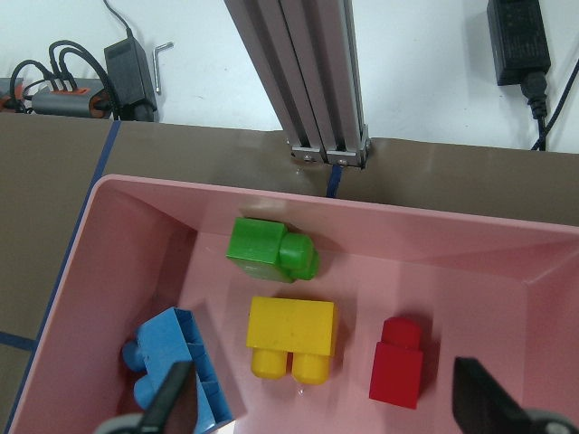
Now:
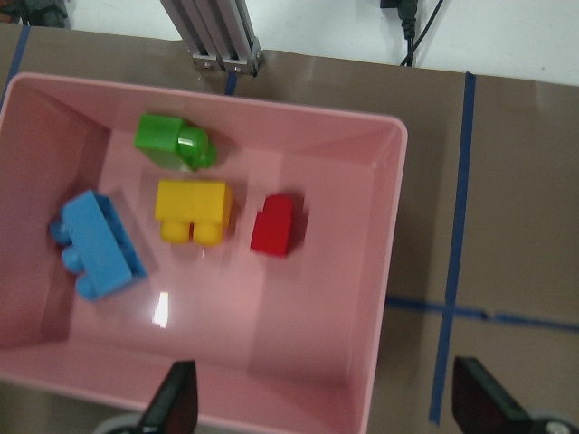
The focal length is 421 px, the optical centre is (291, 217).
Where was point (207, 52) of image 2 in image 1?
[310, 144]
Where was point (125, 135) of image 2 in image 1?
[213, 237]
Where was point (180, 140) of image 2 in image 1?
[282, 251]
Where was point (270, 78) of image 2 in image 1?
[382, 170]
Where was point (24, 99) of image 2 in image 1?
[107, 204]
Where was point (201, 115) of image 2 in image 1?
[307, 220]
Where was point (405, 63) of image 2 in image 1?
[538, 147]
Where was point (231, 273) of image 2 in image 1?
[338, 420]
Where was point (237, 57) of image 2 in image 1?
[344, 148]
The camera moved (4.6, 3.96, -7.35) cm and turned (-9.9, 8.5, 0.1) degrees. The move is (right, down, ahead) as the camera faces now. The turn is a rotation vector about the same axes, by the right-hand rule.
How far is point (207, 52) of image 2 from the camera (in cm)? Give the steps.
Same point in image 1: (310, 144)
Lens distortion: small
Corrected for the turn = (310, 144) rotated by (9.9, -8.5, -0.1) degrees = (246, 65)
Shift in x = 246 - 207 = 39 px
Pixels from centre = 246 - 291 = -45 px
Depth = (focal length * move right - pixels from centre * move ahead) / shift = (421 * 4.6 - (-45) * (-7.35)) / 39 = (1936.6 - 330.75) / 39 = 1605.85 / 39 = 41.2 cm
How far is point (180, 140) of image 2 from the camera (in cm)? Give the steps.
Same point in image 1: (282, 251)
Lens distortion: small
Corrected for the turn = (282, 251) rotated by (9.9, -8.5, -0.1) degrees = (219, 178)
Shift in x = 219 - 180 = 39 px
Pixels from centre = 219 - 291 = -72 px
Depth = (focal length * move right - pixels from centre * move ahead) / shift = (421 * 4.6 - (-72) * (-7.35)) / 39 = (1936.6 - 529.2) / 39 = 1407.4 / 39 = 36.1 cm
